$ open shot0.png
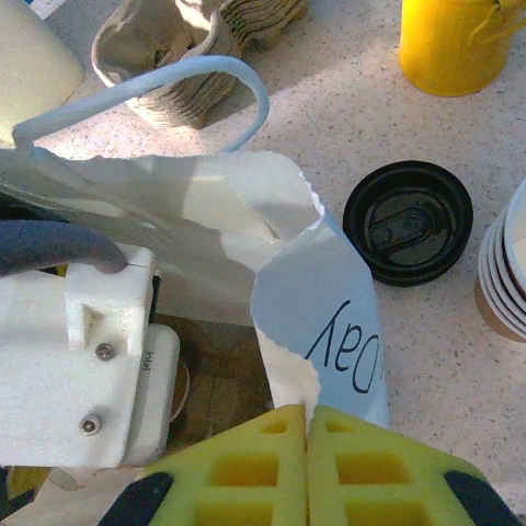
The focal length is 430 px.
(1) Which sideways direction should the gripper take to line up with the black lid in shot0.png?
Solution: Right.
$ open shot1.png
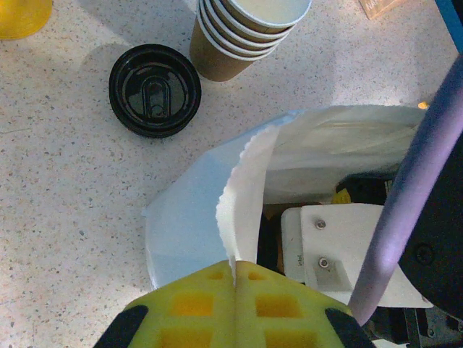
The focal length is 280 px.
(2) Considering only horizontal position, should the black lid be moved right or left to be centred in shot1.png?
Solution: Right.
